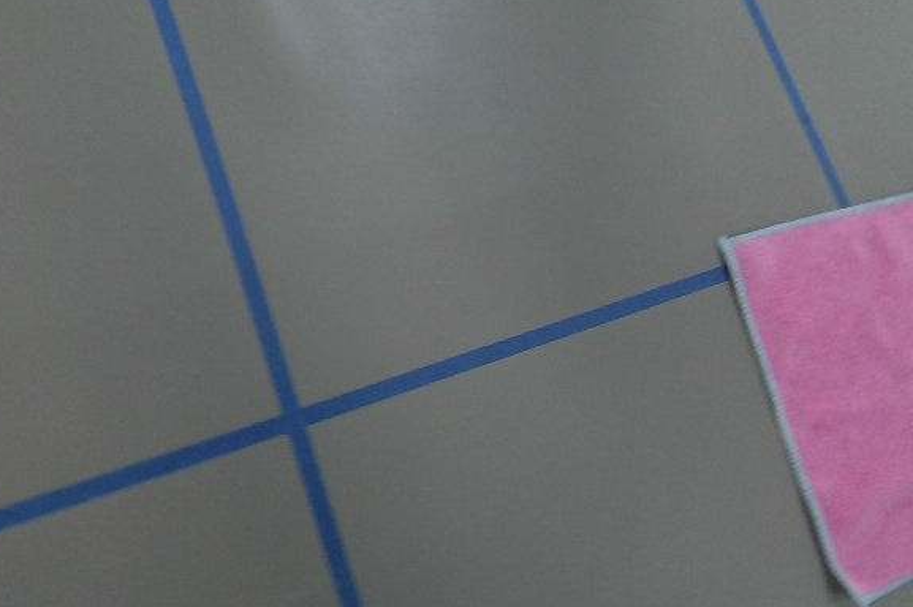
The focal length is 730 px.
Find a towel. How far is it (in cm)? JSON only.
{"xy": [823, 283], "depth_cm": 48.2}
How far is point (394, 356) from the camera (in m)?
0.397
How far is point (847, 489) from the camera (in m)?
0.451
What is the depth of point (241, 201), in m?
0.393
